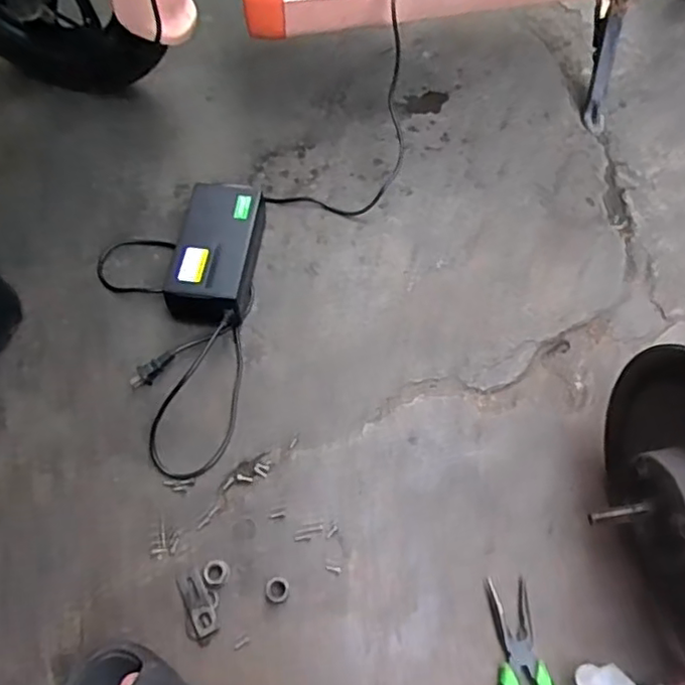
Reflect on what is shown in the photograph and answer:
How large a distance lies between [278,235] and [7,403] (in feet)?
1.185

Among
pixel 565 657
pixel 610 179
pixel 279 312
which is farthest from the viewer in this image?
pixel 610 179

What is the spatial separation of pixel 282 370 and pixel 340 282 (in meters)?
0.132

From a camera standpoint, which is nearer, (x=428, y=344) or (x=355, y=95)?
(x=428, y=344)

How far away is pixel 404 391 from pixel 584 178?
0.386 meters

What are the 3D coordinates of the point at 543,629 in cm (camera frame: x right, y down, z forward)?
(19.3, 27.6, 60.1)

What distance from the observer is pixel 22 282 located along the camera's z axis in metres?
0.731

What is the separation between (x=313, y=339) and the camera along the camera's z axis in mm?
729

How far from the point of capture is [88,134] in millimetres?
830

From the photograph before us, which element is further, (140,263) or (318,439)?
(140,263)

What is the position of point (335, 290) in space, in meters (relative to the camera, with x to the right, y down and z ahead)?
(-0.008, -0.063, 0.756)

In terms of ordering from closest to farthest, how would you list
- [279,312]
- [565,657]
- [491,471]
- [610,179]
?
[565,657]
[491,471]
[279,312]
[610,179]

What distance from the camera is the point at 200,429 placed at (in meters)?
0.683

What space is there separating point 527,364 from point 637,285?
17.9 cm

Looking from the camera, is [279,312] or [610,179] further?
[610,179]

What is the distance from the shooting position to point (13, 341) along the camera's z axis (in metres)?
0.696

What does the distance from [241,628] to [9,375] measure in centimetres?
36.8

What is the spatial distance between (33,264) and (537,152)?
0.656 metres

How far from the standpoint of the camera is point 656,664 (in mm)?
590

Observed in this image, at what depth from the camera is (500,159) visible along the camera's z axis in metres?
0.837

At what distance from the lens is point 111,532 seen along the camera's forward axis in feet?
2.098

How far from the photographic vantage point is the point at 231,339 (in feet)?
2.376

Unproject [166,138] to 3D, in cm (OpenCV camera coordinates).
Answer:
(-23.6, -27.4, 83.9)
